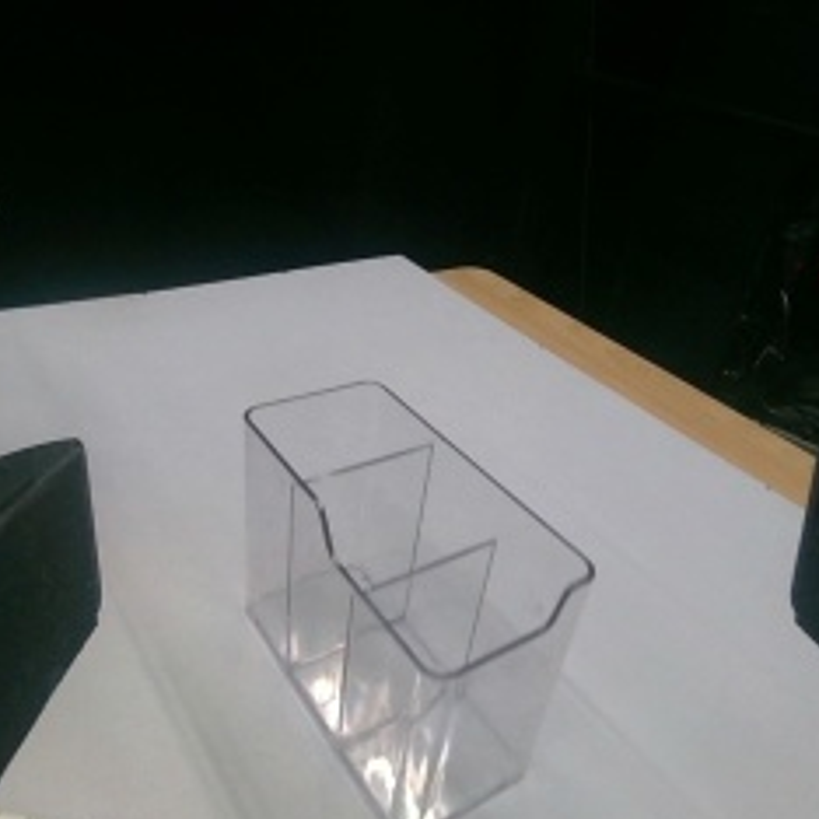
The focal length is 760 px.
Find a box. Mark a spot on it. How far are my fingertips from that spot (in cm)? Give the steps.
Where the fingertips would meet: pixel (423, 463), depth ≈ 11.2 cm
Box: pixel (418, 586), depth ≈ 25.5 cm
Forward = object depth − fingertip depth = 25.5 − 11.2 = 14.3 cm
Right of the fingertips ≈ 1.0 cm
Down from the fingertips ≈ 4.9 cm
Total distance = √(forward² + right² + down²) = √(14.3² + 1.0² + 4.9²) = 15.1 cm
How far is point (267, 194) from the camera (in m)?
0.884
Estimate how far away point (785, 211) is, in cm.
191.6
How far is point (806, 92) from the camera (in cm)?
174.7
